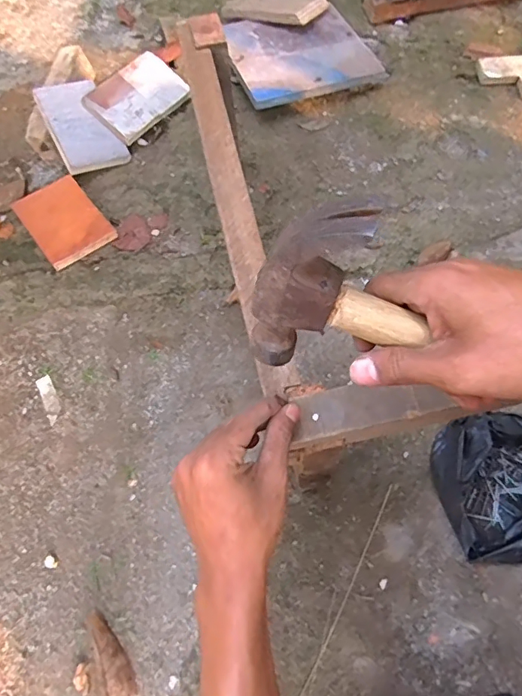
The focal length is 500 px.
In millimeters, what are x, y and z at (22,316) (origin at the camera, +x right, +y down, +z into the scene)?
(-370, -50, 775)

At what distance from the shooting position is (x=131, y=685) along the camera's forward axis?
22.92 inches

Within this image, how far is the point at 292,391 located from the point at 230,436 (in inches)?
4.95

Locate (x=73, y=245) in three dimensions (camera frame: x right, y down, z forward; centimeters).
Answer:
(-29.7, -16.3, 79.3)

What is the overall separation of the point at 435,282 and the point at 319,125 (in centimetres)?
72.1

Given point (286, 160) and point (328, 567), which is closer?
point (328, 567)

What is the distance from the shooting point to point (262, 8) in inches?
36.72

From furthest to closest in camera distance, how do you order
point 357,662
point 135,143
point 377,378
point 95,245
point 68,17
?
point 68,17, point 135,143, point 95,245, point 357,662, point 377,378

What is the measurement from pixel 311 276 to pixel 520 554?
0.503 meters

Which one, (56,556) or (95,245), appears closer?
(56,556)

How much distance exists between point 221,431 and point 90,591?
41.7 centimetres

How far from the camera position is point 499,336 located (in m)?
0.241

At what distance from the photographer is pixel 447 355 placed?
254 millimetres

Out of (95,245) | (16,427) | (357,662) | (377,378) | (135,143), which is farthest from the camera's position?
(135,143)

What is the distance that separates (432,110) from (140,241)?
563mm

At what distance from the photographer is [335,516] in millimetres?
642

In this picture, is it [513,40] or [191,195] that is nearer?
[191,195]

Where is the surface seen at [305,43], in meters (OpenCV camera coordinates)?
(0.082, -0.561, 0.920)

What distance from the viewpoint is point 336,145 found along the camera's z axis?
86.6 centimetres

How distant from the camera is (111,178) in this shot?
0.875m

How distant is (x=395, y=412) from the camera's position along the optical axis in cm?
39.8

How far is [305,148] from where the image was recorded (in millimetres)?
866

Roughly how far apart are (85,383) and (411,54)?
84.8 cm
